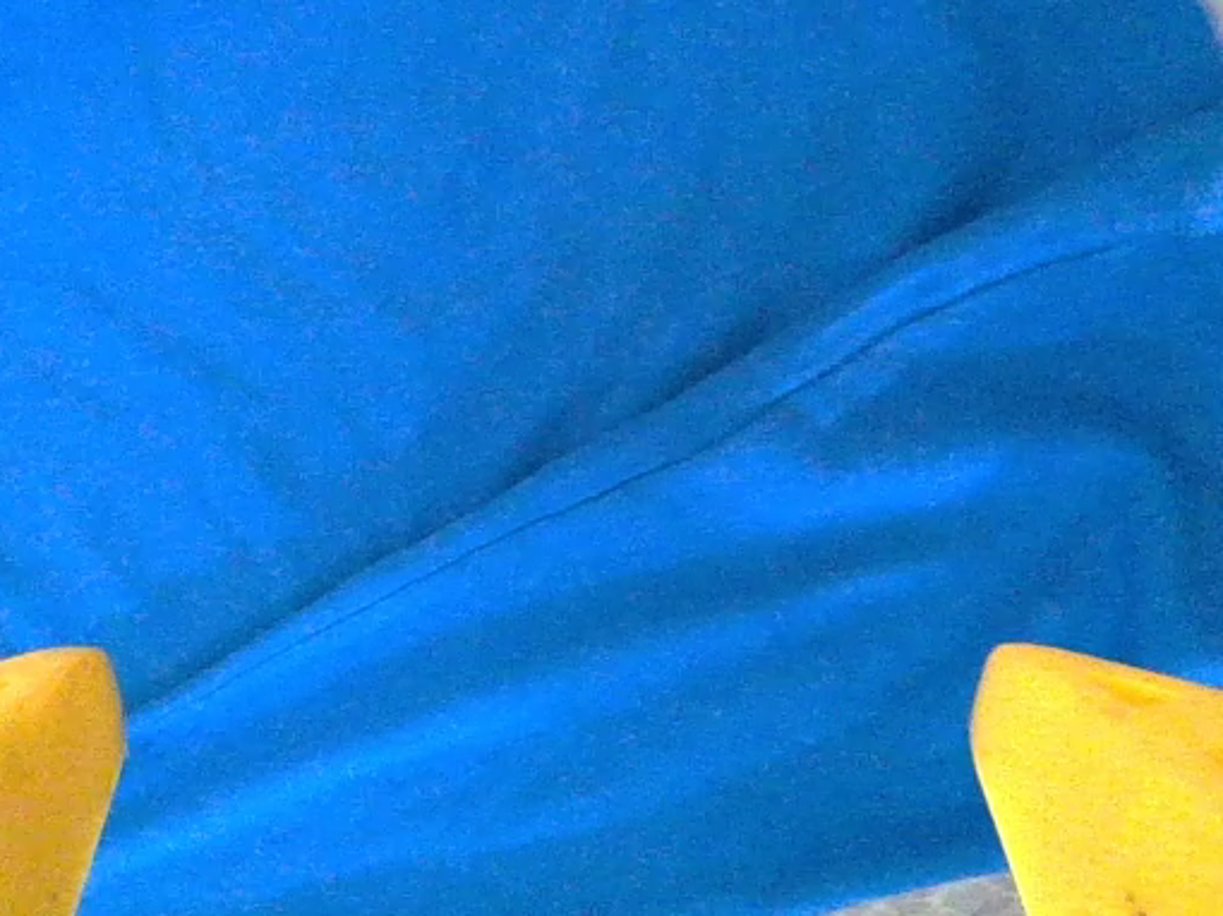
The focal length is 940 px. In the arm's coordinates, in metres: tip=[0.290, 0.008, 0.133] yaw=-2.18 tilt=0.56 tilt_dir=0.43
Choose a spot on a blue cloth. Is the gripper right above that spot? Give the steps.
Blue cloth: pixel (550, 279)
Spot straight below the gripper: (809, 423)
Error right in the picture: about -0.060 m
Error up in the picture: about 0.026 m
Picture right, in the arm's axes = (cos(yaw), sin(yaw)) = (cos(-2.18), sin(-2.18)) = (-0.572, -0.820)
Picture up, in the arm's axes = (-sin(yaw), cos(yaw)) = (0.820, -0.572)
Move = error right * picture right + error up * picture up = -0.060 * (-0.572, -0.820) + 0.026 * (0.820, -0.572) = (0.056, 0.034) m
Goal = tip + move = (0.290, 0.008) + (0.056, 0.034) = (0.346, 0.042) m
Length of the move = sqrt(0.056^2 + 0.034^2) = 0.066 m
Lined up (within 0.02 m)? 0.066 >= 0.02, so no
